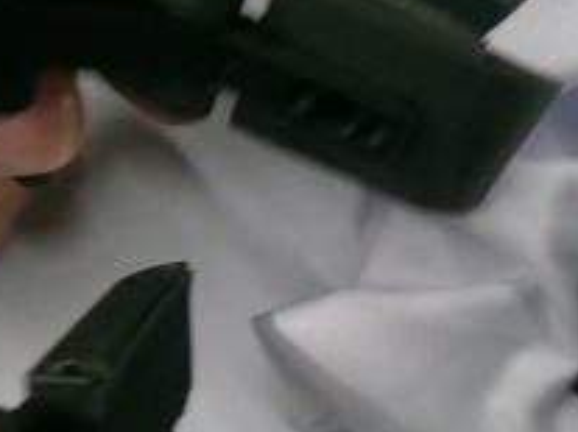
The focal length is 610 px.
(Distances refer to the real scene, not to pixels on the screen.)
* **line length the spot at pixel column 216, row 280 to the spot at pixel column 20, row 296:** 0.058 m.
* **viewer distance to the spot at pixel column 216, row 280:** 0.150 m.
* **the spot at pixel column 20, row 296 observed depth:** 0.167 m.
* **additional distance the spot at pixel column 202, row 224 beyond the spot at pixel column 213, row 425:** 0.030 m.
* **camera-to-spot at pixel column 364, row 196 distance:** 0.148 m.
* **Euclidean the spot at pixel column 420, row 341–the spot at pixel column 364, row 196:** 0.061 m.
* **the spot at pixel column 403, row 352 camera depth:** 0.093 m.
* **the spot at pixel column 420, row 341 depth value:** 0.093 m.
